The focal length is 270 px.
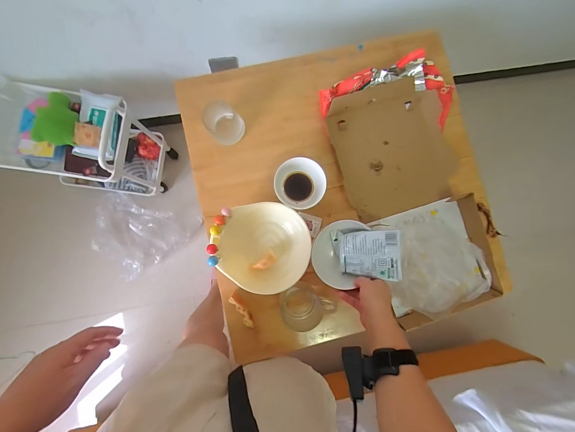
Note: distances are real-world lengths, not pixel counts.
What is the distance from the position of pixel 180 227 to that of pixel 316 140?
763mm

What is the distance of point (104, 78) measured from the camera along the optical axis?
2.868ft

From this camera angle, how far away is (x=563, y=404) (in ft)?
2.277

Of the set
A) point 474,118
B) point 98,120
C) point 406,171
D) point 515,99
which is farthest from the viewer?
point 474,118

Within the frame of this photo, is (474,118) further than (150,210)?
Yes

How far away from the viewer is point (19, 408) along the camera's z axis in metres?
0.252

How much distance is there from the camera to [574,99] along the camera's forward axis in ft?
4.660

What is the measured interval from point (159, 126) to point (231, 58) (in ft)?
1.445

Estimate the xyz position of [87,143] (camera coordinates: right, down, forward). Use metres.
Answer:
(-0.581, -0.210, 0.776)

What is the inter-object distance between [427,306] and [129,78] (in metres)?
1.090

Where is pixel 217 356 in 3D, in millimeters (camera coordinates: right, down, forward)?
(-154, 307, 586)

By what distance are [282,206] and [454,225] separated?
41.6 cm

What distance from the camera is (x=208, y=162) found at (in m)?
0.630

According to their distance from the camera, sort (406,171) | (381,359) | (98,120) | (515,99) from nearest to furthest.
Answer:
(381,359) → (406,171) → (98,120) → (515,99)

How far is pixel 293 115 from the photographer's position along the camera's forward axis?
2.132ft

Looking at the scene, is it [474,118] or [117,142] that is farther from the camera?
[474,118]

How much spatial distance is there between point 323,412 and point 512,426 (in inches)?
21.06

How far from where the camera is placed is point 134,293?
1.166 metres

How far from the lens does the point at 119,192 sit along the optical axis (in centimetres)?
109.7

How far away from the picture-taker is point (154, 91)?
3.114 feet

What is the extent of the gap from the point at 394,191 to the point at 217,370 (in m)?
0.560

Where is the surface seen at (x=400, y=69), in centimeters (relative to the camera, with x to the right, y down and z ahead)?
(26.6, -34.5, 62.9)

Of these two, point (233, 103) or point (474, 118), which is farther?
point (474, 118)
